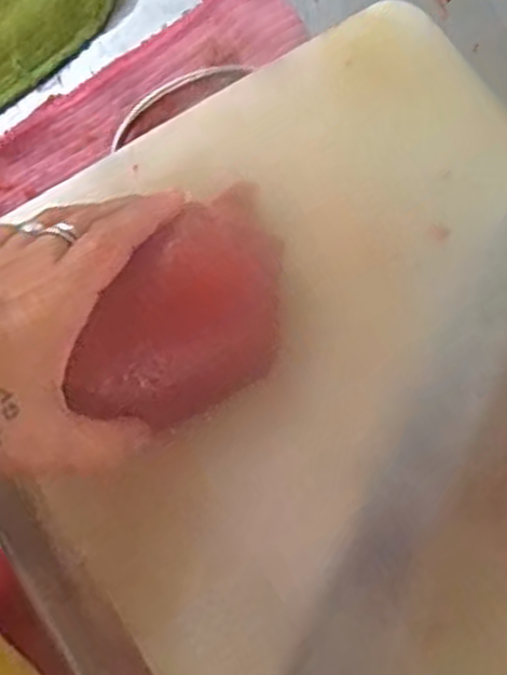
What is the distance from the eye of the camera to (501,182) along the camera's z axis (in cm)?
38.7

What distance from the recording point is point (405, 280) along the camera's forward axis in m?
0.377

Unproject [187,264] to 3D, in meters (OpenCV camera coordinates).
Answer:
(-0.028, -0.033, 0.355)

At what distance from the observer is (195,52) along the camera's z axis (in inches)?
17.35

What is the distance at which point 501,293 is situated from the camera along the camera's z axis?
1.152ft

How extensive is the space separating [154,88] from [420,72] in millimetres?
148

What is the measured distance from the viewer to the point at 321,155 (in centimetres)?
40.5

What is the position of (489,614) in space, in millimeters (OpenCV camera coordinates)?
(104, 119, 354)

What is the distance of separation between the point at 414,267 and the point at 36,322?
174 millimetres

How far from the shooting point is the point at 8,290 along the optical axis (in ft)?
1.036

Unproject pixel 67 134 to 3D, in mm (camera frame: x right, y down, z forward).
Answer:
(-99, -111, 432)

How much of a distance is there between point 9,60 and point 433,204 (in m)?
0.247

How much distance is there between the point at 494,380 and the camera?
1.096 feet

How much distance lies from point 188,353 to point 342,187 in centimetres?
11.9

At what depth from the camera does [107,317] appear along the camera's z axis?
1.119 feet

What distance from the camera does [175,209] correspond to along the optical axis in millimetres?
354

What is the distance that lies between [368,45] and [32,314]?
0.235m
